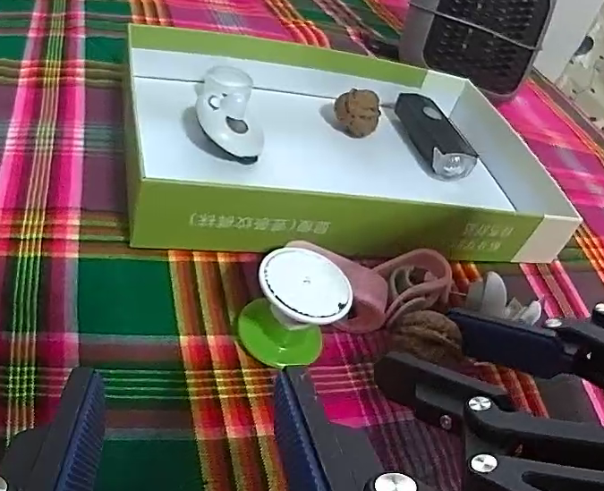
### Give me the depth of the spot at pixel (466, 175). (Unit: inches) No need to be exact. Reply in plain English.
Looking through the camera, the spot at pixel (466, 175) is about 13 in away.

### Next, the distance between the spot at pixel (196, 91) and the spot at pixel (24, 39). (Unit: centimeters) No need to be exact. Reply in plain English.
The spot at pixel (196, 91) and the spot at pixel (24, 39) sit about 12 cm from each other.

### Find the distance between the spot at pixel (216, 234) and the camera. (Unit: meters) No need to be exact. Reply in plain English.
From where the picture was taken, the spot at pixel (216, 234) is about 0.22 m away.

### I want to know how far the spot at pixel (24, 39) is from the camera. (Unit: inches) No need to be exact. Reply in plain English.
The spot at pixel (24, 39) appears at a camera distance of 12 in.

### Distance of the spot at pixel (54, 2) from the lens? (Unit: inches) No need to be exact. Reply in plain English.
The distance between the lens and the spot at pixel (54, 2) is 14 in.

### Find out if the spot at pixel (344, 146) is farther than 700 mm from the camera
No.

